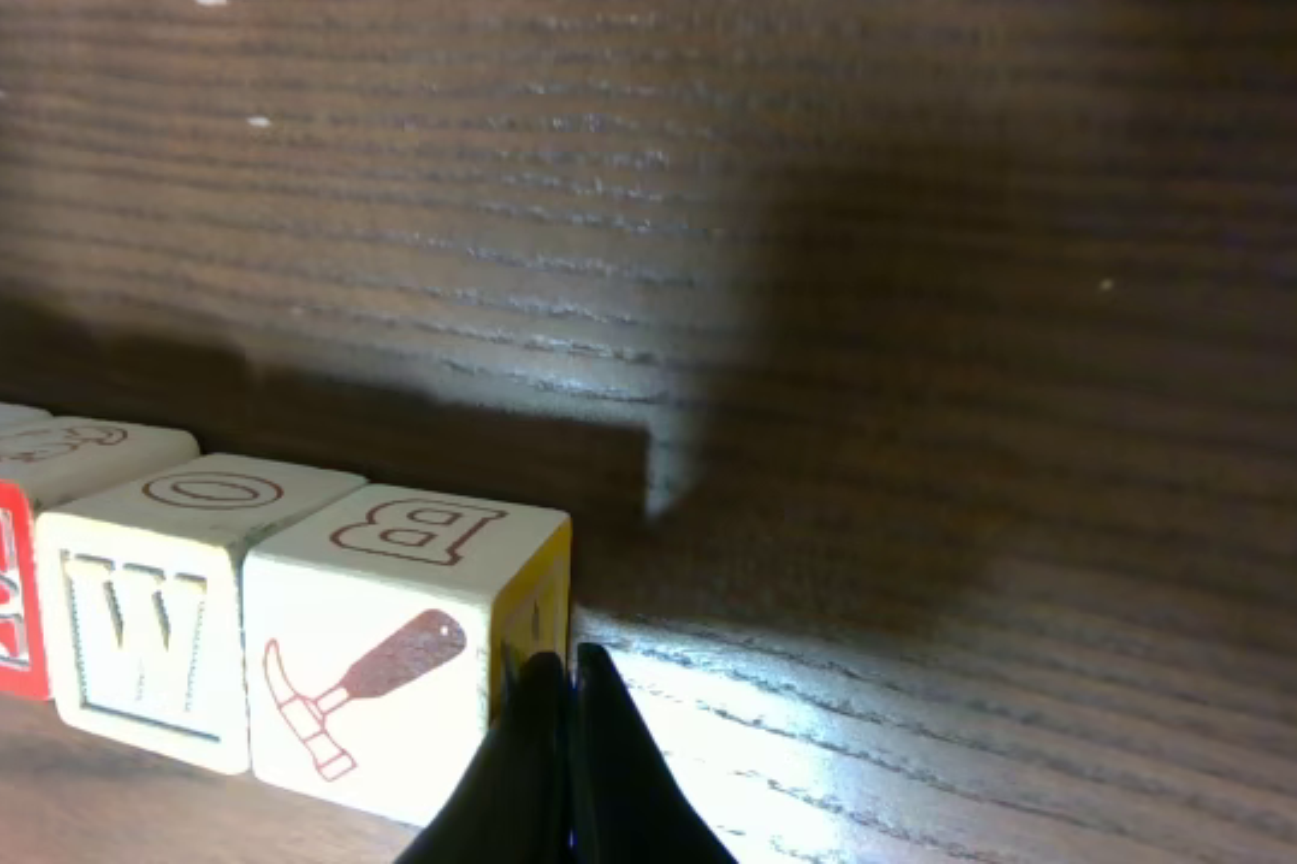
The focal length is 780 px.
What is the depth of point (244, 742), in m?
0.091
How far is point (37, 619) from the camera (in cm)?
9.9
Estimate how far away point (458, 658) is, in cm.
8.0
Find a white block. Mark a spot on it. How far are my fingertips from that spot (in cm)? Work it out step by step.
Where the fingertips would meet: pixel (544, 714), depth ~ 9.5 cm
White block: pixel (145, 547), depth ~ 9.0 cm
Ahead = object depth - fingertip depth = 9.0 - 9.5 = -0.5 cm
Right of the fingertips ~ -4.6 cm
Down from the fingertips ~ -2.1 cm
Total distance = sqrt(ahead**2 + right**2 + down**2) = sqrt((-0.5)**2 + (-4.6)**2 + (-2.1)**2) = 5.1 cm
